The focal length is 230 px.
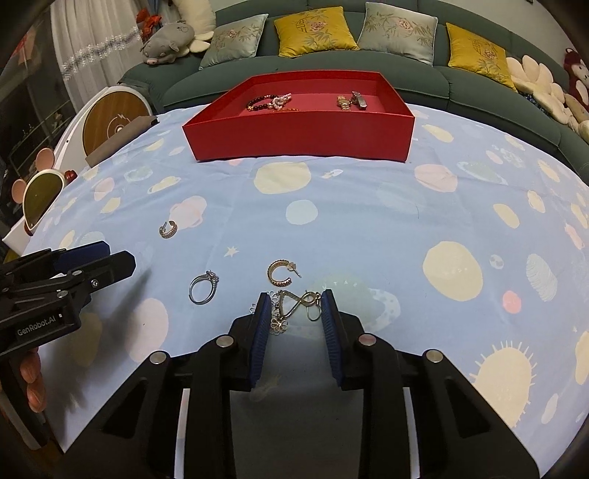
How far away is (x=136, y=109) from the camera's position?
33.61 inches

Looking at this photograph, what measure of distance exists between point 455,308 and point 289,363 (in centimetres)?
10.3

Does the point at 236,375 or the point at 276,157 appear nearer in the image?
the point at 236,375

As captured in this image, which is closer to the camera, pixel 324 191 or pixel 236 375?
pixel 236 375

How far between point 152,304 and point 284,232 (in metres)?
0.112

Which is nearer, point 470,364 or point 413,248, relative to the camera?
point 470,364

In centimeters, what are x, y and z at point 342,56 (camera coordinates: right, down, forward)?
(20.8, -78.6, 73.0)

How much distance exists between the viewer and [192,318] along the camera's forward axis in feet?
0.417

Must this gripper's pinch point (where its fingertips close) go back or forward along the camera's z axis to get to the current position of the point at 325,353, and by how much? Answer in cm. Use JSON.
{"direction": "back", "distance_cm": 2.1}

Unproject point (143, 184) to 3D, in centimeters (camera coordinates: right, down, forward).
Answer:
(-19.6, -7.0, 24.1)

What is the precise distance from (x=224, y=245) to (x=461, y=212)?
0.641 feet

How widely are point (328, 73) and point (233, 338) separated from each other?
1.384ft

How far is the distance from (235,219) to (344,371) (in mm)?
142

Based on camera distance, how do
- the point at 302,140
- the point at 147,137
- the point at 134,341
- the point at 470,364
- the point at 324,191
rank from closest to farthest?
the point at 470,364 < the point at 134,341 < the point at 324,191 < the point at 302,140 < the point at 147,137

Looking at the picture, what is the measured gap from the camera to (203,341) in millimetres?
117

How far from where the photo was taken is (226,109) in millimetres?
288

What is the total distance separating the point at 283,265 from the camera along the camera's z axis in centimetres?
14.5

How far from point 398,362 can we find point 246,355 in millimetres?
55

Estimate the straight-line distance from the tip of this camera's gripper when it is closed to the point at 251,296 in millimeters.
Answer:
28

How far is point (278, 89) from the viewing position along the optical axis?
36.3 cm

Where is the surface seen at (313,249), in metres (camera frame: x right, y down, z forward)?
(0.012, 0.007, 0.150)

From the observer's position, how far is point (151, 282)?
14.8 cm

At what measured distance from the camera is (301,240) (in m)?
0.156

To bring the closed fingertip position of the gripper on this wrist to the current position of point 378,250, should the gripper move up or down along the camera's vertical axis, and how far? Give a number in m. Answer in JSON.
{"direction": "up", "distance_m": 0.029}

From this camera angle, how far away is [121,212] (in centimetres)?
21.3

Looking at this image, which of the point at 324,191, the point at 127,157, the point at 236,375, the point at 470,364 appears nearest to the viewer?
the point at 236,375

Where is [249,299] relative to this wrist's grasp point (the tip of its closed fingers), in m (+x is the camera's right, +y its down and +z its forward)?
(-0.028, 0.000, 0.004)
